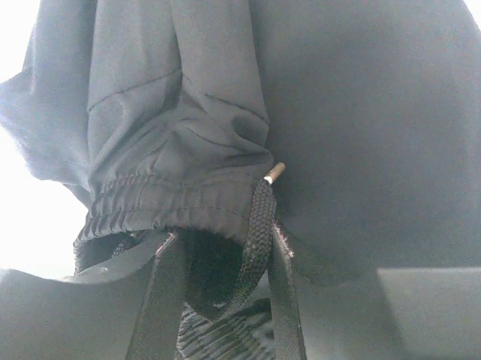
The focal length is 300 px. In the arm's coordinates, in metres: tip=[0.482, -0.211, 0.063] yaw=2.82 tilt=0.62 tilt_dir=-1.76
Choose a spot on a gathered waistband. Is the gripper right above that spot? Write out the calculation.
Gathered waistband: at (173, 199)
Going straight down, the gripper lands at: (234, 201)
Offset right in the picture ≈ -0.018 m
Offset up in the picture ≈ 0.018 m
Picture right, in the arm's axes = (cos(yaw), sin(yaw)) = (cos(2.82), sin(2.82)) = (-0.949, 0.316)
Picture up, in the arm's axes = (-sin(yaw), cos(yaw)) = (-0.316, -0.949)
Move = offset right · picture right + offset up · picture up = -0.018 · (-0.949, 0.316) + 0.018 · (-0.316, -0.949) = (0.011, -0.023) m
Target = tip + move = (0.482, -0.211) + (0.011, -0.023) = (0.493, -0.234) m
Distance to move = √(0.011² + (-0.023)²) = 0.025 m
Lined up (within 0.02 m)? 0.025 ≥ 0.02, so no
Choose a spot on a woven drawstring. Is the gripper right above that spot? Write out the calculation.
Woven drawstring: at (258, 225)
Going straight down, the gripper lands at: (234, 201)
Offset right in the picture ≈ 0.016 m
Offset up in the picture ≈ 0.009 m (as if seen from straight overhead; perspective puts the point's pixel below the landing spot)
Picture right, in the arm's axes = (cos(yaw), sin(yaw)) = (cos(2.82), sin(2.82)) = (-0.949, 0.316)
Picture up, in the arm's axes = (-sin(yaw), cos(yaw)) = (-0.316, -0.949)
Move = offset right · picture right + offset up · picture up = 0.016 · (-0.949, 0.316) + 0.009 · (-0.316, -0.949) = (-0.018, -0.003) m
Target = tip + move = (0.482, -0.211) + (-0.018, -0.003) = (0.464, -0.214) m
Distance to move = √((-0.018)² + (-0.003)²) = 0.018 m
Lined up (within 0.02 m)? 0.018 < 0.02, so yes
